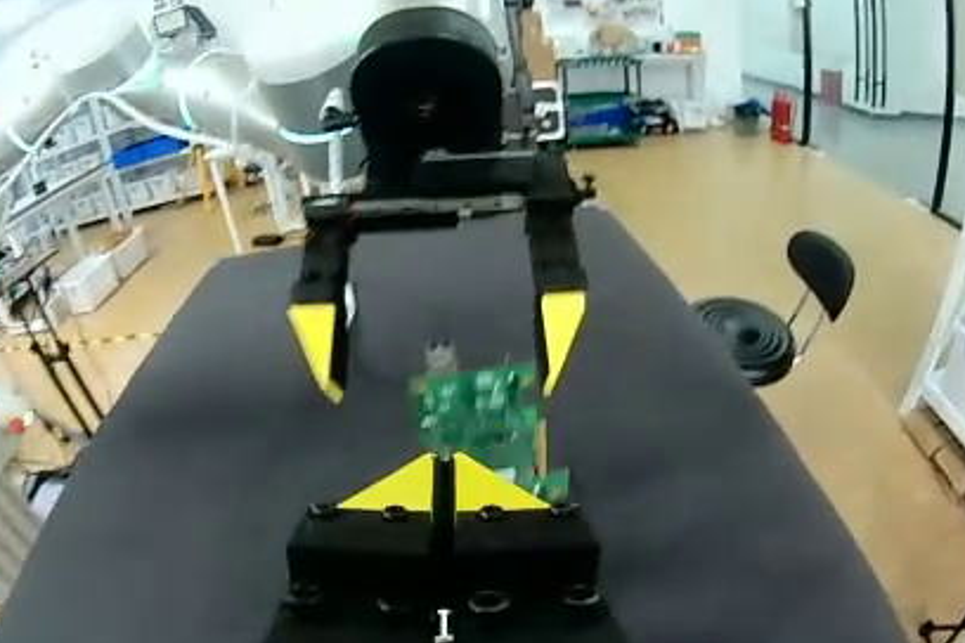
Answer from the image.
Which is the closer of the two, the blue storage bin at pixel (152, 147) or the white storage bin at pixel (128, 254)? The white storage bin.
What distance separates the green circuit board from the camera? Around 0.265 metres.
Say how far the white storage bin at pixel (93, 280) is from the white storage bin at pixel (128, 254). Around 0.401 metres.
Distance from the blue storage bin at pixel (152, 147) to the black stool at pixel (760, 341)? Around 4.525 metres.
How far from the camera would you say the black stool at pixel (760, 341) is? Around 1.016 metres.
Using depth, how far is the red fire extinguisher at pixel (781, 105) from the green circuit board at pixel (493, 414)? Around 4.323 metres.
